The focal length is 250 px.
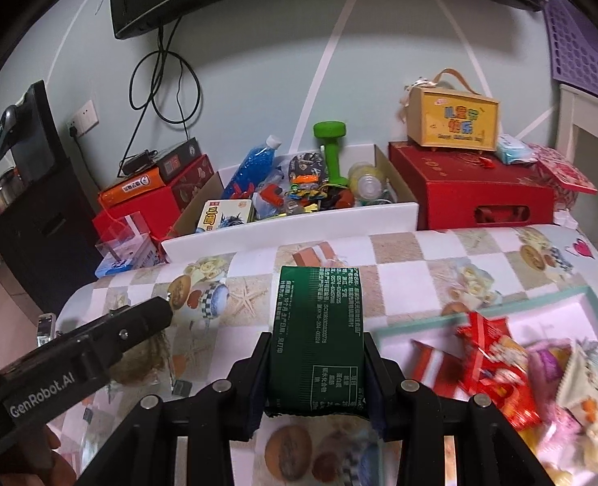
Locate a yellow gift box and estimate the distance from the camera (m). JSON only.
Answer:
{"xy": [454, 119], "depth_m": 0.409}

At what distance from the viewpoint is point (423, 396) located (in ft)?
0.208

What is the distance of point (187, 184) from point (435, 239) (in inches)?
19.78

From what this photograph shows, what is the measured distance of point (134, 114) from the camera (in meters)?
0.519

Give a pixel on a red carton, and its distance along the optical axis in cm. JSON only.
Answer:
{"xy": [470, 190], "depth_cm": 34.4}

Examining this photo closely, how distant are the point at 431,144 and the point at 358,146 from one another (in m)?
0.180

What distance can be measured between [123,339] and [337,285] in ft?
0.361

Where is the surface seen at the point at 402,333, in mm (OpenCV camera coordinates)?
(92, 79, 197)

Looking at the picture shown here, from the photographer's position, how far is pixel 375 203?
405mm

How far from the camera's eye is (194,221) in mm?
502

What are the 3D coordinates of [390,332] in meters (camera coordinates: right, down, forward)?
(0.080, 0.077, 0.197)

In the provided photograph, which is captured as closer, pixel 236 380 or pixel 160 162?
pixel 236 380

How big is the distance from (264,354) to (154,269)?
0.330m

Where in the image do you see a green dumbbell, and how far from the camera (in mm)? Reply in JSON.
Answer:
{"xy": [333, 145], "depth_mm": 534}

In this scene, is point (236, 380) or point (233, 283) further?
point (233, 283)

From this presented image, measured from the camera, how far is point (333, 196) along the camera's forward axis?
0.488m

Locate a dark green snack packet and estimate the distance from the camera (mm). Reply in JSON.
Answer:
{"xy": [318, 340], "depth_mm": 100}

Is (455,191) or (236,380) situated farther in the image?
(455,191)

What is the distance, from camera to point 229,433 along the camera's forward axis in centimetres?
5.9

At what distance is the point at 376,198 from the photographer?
0.398 meters

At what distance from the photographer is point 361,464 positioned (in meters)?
0.129
